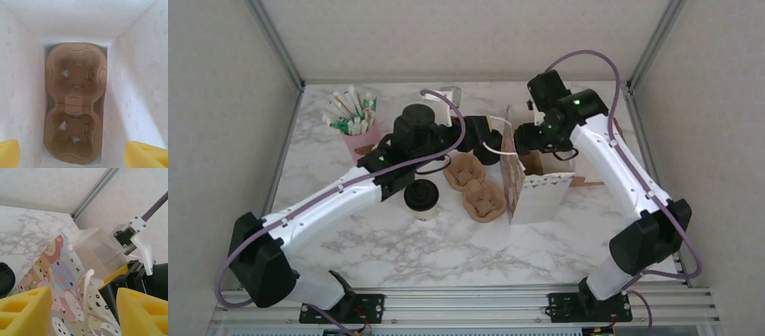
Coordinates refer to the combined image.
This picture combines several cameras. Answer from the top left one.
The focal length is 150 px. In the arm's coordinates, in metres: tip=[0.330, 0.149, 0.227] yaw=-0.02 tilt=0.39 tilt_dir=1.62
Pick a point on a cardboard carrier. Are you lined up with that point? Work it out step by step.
Cardboard carrier: at (74, 104)
Going straight down, the gripper lands at: (75, 107)
Gap right in the image ≈ -0.001 m
Gap up in the image ≈ 0.005 m
Image right, in the arm's axes = (cos(yaw), sin(yaw)) = (cos(-0.02), sin(-0.02)) = (1.000, -0.020)
Image up, in the arm's axes = (-sin(yaw), cos(yaw)) = (0.020, 1.000)
Move = gap right * image right + gap up * image up = -0.001 * (1.000, -0.020) + 0.005 * (0.020, 1.000) = (-0.001, 0.005) m
Goal = tip + move = (0.330, 0.149) + (-0.001, 0.005) = (0.329, 0.154) m
Distance to move = sqrt((-0.001)^2 + 0.005^2) = 0.005 m
Lined up (within 0.02 m)? 0.005 < 0.02, so yes
